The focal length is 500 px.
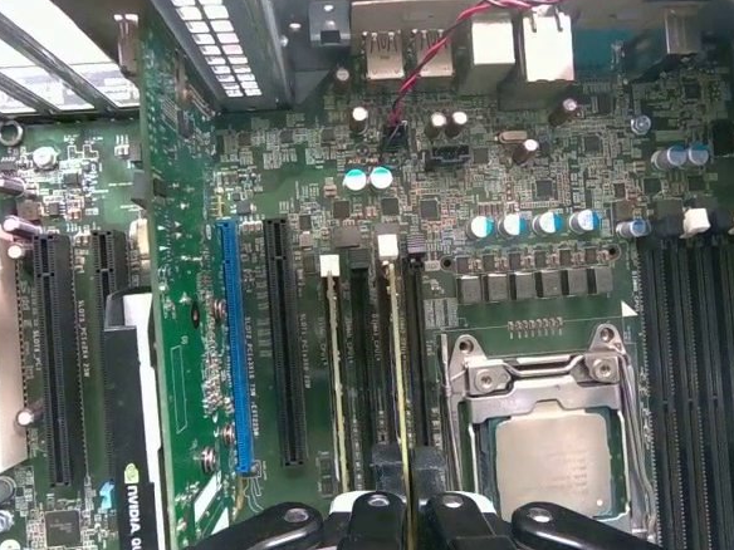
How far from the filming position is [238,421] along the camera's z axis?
0.577 feet

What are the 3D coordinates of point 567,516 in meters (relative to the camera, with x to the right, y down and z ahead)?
(0.043, 0.052, 0.106)

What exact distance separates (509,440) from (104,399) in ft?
0.492

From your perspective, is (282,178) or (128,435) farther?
(282,178)

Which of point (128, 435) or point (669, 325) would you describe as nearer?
point (128, 435)

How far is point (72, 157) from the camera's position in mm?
185

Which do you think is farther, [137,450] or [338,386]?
[338,386]

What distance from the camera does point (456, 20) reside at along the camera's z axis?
0.166 m

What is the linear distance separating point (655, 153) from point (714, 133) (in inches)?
1.05

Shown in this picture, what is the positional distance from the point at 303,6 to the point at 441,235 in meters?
0.091

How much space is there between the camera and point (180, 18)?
0.123m

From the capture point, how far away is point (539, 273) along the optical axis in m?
0.189

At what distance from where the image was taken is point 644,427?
0.631 ft

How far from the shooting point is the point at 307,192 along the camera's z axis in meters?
0.189

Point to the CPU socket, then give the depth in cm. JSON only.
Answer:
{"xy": [552, 446], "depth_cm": 18.5}

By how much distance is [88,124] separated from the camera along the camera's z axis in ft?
0.611

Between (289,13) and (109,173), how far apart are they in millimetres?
89

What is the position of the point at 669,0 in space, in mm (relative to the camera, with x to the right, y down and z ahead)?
(102, -93, 166)
